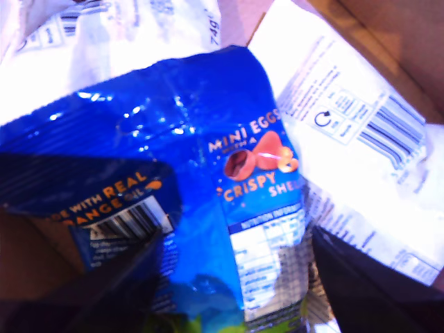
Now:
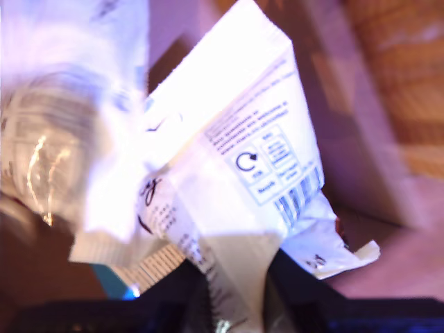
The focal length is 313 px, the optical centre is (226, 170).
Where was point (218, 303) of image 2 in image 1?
moved
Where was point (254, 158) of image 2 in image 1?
moved
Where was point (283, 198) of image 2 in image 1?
moved
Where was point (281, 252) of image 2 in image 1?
on the gripper
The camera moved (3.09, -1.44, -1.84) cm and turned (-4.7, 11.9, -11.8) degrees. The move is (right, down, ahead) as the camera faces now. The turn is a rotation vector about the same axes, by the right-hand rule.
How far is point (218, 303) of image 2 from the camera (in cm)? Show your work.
Match in image 1: it moved, so can't triangulate
Estimated depth ≈ 9.4 cm
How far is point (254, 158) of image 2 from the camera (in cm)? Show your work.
Match in image 1: it moved, so can't triangulate
Estimated depth ≈ 9.4 cm
